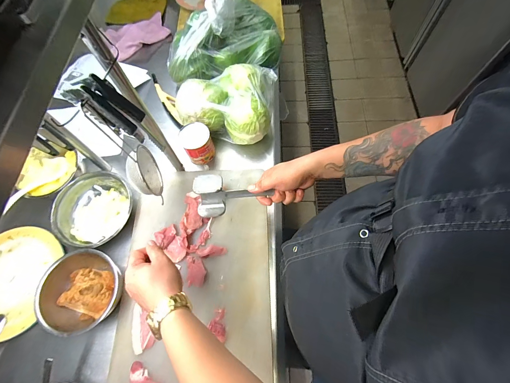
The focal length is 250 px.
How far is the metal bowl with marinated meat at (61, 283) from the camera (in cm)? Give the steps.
Opposite edges: (35, 292), (121, 292)
True size ≈ 19.7 cm
Size in pixels = 121 - 35 = 86 px
Distance from the camera = focal length * true size / size in pixels = 250 * 19.7 / 86 = 57.3 cm
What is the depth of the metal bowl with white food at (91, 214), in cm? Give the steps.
Opposite edges: (51, 210), (131, 209)
True size ≈ 20.9 cm
Size in pixels = sqrt((131 - 51)^2 + (210 - 209)^2) = 80 px
Distance from the camera = focal length * true size / size in pixels = 250 * 20.9 / 80 = 65.3 cm
